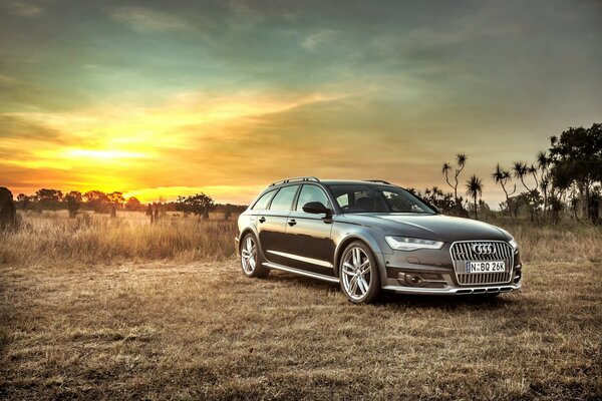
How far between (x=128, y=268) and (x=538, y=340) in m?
9.29

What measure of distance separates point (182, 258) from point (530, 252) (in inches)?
347

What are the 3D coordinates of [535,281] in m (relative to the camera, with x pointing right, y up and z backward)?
(4.05, -1.40, -10.81)

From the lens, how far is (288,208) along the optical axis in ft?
33.2

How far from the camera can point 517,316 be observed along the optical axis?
7340 mm

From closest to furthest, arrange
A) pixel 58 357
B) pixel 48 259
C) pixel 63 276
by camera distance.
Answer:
pixel 58 357 → pixel 63 276 → pixel 48 259

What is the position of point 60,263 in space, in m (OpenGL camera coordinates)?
(-5.17, -1.35, -13.45)

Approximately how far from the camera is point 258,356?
17.5ft

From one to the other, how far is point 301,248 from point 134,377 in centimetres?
492

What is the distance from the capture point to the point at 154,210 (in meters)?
33.6

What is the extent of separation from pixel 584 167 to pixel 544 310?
5212 cm

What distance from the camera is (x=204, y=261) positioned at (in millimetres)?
14648

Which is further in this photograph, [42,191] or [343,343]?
[42,191]

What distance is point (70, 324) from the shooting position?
6.87 meters

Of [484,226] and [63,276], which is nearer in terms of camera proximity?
[484,226]

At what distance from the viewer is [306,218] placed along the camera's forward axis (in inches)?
371

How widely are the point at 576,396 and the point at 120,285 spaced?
765 centimetres

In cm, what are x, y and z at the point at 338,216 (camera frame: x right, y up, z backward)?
(53, -22, -880)

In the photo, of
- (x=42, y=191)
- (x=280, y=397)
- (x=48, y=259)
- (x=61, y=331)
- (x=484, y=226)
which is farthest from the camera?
(x=42, y=191)

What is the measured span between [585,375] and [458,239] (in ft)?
10.0

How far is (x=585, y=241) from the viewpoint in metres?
18.9

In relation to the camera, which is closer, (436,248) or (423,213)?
(436,248)

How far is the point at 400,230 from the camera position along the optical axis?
7832 mm
